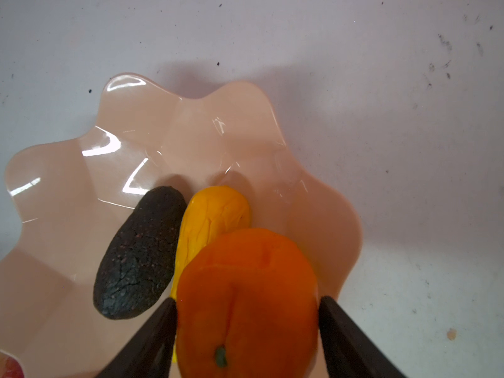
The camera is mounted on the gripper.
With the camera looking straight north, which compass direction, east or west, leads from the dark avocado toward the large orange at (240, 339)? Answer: east
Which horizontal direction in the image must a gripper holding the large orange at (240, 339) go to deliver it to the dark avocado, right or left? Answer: left
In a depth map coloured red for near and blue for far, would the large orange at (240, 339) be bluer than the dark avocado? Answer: no
